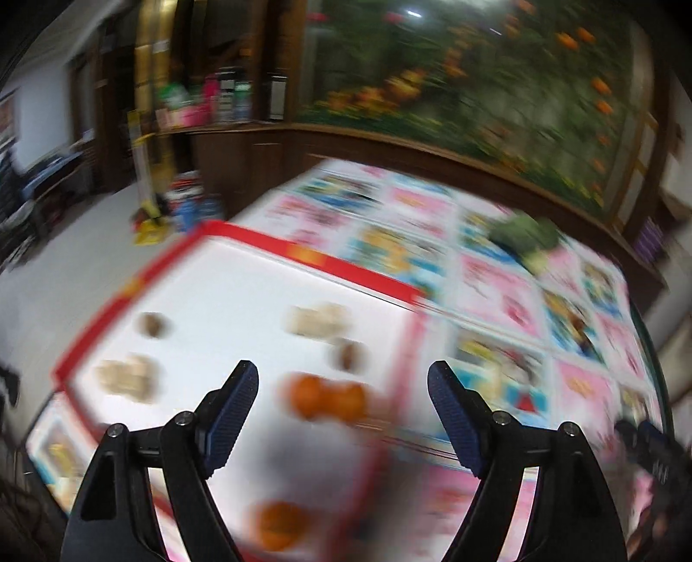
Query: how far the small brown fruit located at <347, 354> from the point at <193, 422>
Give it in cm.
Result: 14.0
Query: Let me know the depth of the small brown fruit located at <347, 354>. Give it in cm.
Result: 19.7
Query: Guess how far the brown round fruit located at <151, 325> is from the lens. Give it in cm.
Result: 18.4
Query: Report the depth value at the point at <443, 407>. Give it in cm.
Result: 9.0
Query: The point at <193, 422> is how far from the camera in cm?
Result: 6.6
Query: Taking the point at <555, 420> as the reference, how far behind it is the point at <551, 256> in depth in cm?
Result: 21.6
